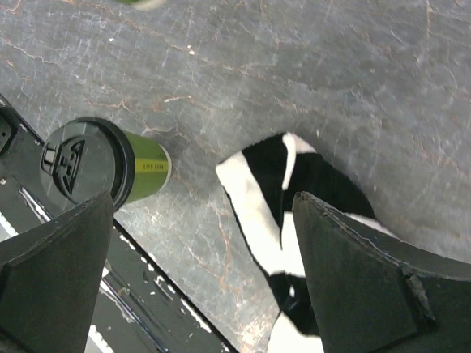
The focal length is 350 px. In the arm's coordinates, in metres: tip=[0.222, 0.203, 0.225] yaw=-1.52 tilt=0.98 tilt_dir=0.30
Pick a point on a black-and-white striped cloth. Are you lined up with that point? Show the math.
Black-and-white striped cloth: pixel (277, 168)
Where the gripper would land if lowered straight down: (277, 185)
Gap right in the picture ~ 0.000 m
Gap up in the picture ~ 0.017 m
Picture right, in the arm's axes = (cos(yaw), sin(yaw)) = (cos(-1.52), sin(-1.52)) = (0.051, -0.999)
Picture up, in the arm's axes = (-sin(yaw), cos(yaw)) = (0.999, 0.051)
Move = gap right * picture right + gap up * picture up = 0.000 * (0.051, -0.999) + 0.017 * (0.999, 0.051) = (0.017, 0.001) m
Target = tip + move = (0.222, 0.203) + (0.017, 0.001) = (0.239, 0.204) m
Length of the move = sqrt(0.017**2 + 0.001**2) = 0.017 m
Lined up (within 0.02 m)? 0.017 < 0.02, so yes
